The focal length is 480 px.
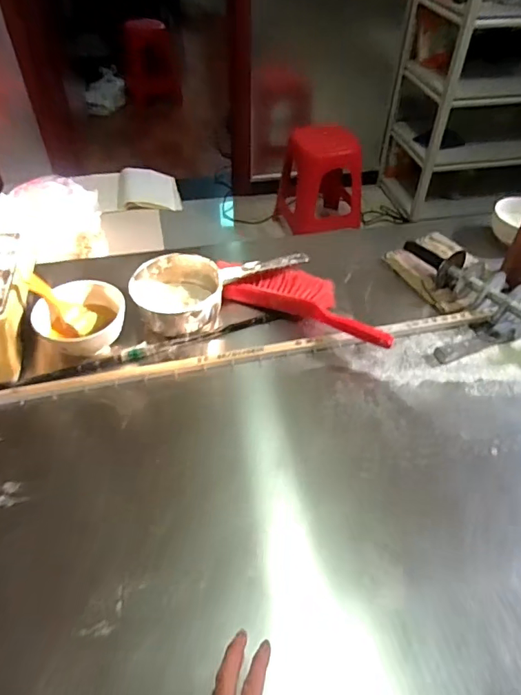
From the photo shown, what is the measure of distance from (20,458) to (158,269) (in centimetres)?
43.4

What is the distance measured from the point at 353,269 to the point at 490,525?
1.921 ft

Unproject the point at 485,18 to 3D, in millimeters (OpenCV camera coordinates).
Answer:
(1029, -1502, 2191)

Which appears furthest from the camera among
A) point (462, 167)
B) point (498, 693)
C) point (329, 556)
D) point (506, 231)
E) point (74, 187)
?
point (462, 167)

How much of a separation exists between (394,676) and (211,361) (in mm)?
519

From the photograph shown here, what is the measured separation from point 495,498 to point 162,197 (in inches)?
56.82

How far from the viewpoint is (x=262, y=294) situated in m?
0.945

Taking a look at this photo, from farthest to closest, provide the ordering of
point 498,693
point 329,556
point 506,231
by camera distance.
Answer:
point 506,231
point 329,556
point 498,693

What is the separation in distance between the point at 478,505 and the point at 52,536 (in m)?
0.592

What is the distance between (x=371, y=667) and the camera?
1.837 feet

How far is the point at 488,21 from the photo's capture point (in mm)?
2192

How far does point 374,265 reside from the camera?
3.450 ft

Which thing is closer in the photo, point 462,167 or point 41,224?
point 41,224

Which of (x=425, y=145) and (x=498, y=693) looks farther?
(x=425, y=145)

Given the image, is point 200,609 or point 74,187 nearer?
point 200,609

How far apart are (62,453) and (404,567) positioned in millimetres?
522

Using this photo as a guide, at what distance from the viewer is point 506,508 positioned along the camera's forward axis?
68.2 cm

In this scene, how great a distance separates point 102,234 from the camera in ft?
4.560

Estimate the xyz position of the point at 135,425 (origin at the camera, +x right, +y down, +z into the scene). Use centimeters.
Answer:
(-20.3, 12.7, 77.7)

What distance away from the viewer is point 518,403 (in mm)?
809

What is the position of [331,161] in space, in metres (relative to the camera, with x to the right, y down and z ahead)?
(0.341, -0.887, 2.288)

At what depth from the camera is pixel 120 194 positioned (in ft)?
5.559

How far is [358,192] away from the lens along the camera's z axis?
7.918 ft
